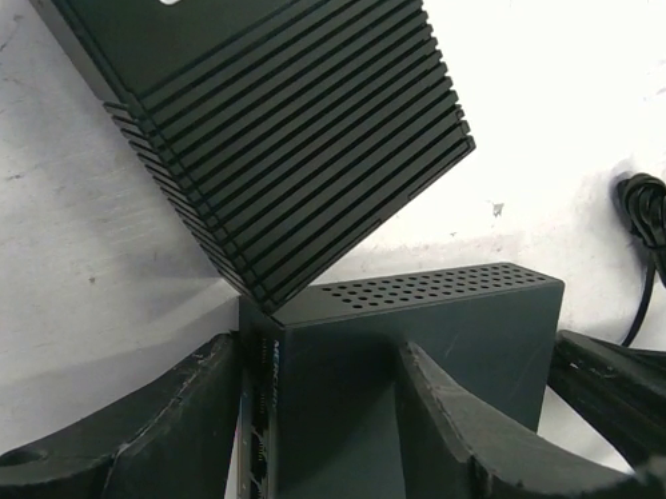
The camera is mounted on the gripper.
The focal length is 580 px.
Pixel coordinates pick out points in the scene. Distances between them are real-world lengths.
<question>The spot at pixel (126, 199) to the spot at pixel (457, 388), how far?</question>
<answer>8.1 centimeters</answer>
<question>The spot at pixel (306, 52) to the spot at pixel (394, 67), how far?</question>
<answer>2.1 centimeters</answer>
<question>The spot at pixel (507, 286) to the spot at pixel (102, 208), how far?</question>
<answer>11.2 centimeters</answer>
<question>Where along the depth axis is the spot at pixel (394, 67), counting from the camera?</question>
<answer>12.6 centimeters</answer>
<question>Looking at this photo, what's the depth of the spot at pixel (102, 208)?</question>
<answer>12.6 centimeters</answer>
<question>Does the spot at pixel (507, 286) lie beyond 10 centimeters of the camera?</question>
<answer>yes</answer>
